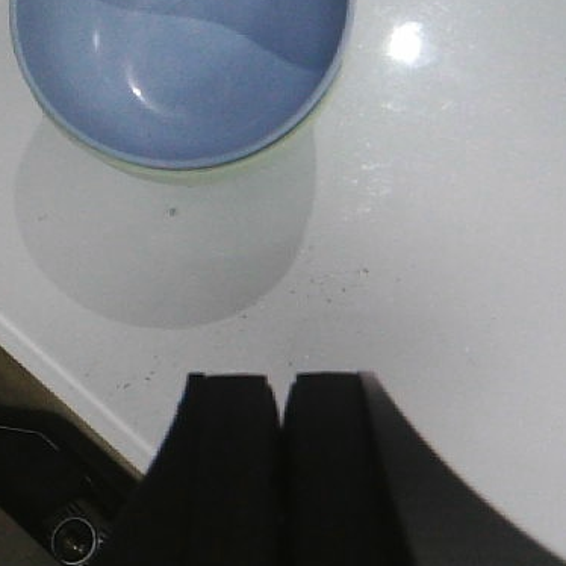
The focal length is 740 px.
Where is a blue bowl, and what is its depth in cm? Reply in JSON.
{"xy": [179, 11], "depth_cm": 35.3}
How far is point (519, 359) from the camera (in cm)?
31.8
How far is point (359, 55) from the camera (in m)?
0.366
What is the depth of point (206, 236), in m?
0.338
